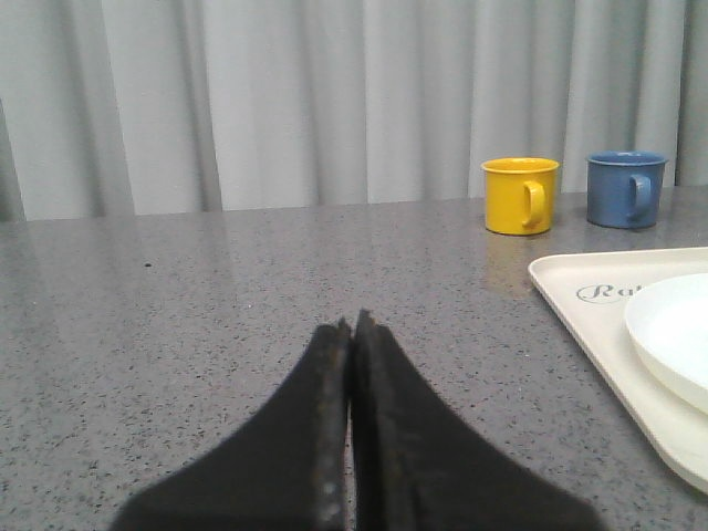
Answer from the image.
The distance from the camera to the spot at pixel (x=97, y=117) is 70.9 centimetres.
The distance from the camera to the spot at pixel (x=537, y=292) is 41.9 centimetres.
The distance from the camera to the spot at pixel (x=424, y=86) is 69.2 centimetres.
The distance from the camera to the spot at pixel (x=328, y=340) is 11.0 centimetres.
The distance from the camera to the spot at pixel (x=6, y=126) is 70.2 centimetres.
